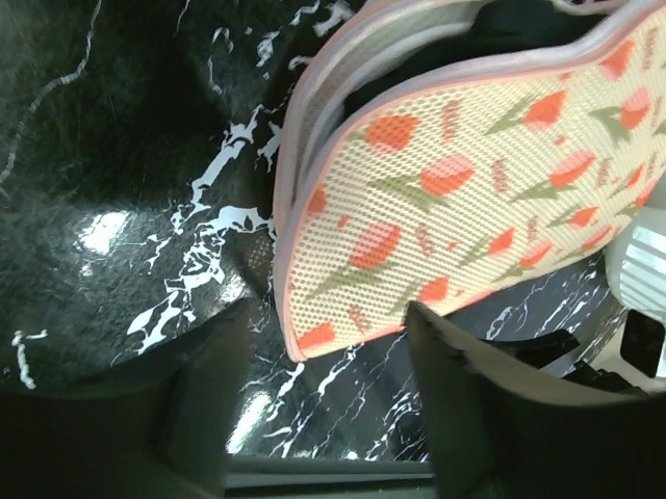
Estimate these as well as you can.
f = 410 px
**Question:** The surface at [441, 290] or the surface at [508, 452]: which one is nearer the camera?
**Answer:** the surface at [508, 452]

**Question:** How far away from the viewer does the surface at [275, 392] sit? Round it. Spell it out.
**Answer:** twenty-seven centimetres

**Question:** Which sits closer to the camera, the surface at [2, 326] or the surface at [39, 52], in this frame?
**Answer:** the surface at [39, 52]

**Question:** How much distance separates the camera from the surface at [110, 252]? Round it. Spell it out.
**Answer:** seventeen centimetres

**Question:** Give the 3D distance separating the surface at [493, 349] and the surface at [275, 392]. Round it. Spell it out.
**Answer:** twenty centimetres

